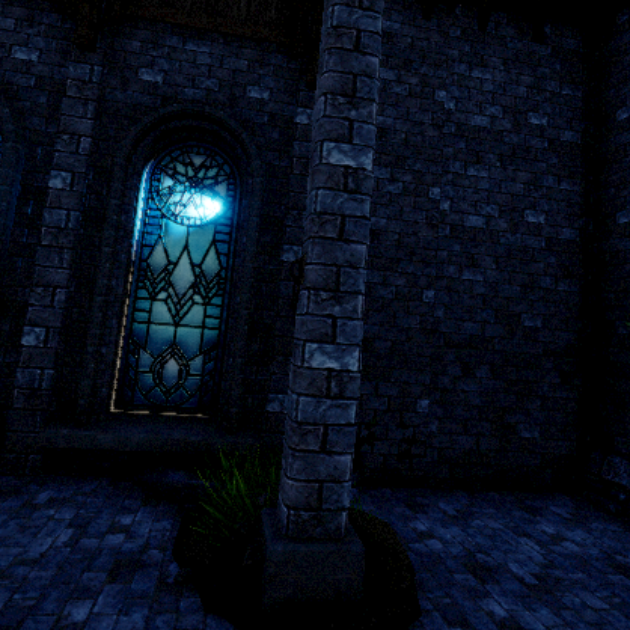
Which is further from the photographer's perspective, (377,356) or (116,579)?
(377,356)

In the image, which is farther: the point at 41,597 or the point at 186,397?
the point at 186,397

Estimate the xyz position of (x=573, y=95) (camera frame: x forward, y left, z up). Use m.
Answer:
(7.26, -4.09, 3.49)

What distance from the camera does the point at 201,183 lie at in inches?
261

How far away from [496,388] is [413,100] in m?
4.32

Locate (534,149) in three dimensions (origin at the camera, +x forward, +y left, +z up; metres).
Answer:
(7.12, -3.36, 2.55)

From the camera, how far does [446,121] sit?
6875 mm

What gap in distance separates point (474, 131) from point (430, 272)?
226 centimetres

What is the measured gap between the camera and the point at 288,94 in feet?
21.2

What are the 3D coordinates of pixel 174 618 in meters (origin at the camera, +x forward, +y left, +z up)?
(3.48, 0.94, -1.99)

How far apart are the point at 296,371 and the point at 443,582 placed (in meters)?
2.23

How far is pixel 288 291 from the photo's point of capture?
6388mm

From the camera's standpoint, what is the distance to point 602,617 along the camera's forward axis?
401 cm

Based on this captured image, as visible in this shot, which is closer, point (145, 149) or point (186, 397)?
point (145, 149)

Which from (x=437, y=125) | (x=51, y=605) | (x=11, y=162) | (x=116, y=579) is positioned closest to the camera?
(x=51, y=605)

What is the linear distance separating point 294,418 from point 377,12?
336 cm

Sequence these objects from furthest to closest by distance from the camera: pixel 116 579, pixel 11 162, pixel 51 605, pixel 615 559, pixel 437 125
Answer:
pixel 437 125 → pixel 11 162 → pixel 615 559 → pixel 116 579 → pixel 51 605

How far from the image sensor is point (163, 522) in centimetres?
496

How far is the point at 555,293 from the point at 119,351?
622cm

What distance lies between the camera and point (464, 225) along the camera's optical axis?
272 inches

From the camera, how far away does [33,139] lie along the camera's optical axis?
232 inches

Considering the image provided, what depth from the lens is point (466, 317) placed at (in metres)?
6.90

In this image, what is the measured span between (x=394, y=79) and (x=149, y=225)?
410 cm
